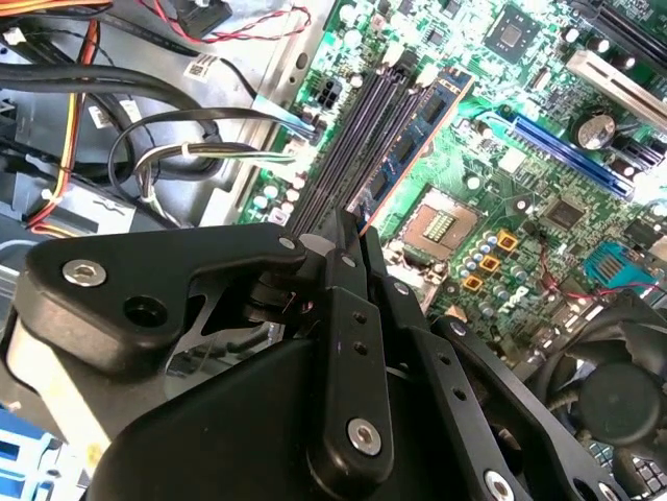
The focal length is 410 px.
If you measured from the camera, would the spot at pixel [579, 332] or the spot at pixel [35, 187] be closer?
The spot at pixel [35, 187]

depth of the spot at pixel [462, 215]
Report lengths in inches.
Roughly 11 inches

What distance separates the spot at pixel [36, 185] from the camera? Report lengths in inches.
Roughly 8 inches

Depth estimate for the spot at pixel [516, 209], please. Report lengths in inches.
Roughly 10 inches

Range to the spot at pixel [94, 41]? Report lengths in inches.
Roughly 8 inches

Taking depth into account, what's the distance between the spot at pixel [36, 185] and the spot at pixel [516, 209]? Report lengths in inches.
Roughly 11 inches

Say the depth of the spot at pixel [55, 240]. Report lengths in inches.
Roughly 3 inches

